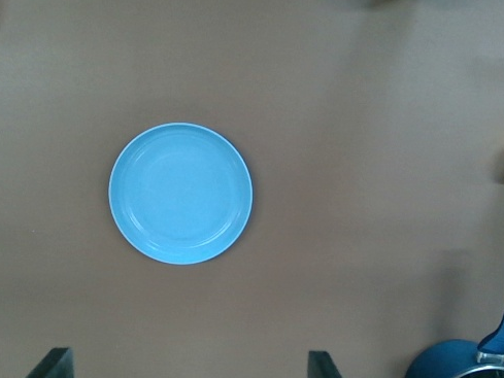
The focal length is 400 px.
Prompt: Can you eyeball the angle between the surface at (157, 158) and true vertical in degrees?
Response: 85 deg

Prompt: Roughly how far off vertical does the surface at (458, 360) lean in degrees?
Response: 7 deg

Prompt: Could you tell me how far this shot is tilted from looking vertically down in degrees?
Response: 9 deg

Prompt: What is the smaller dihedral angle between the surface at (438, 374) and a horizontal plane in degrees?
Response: 84 deg

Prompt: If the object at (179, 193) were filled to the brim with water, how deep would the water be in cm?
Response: 1.1cm

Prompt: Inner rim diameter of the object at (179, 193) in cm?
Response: 18.5cm

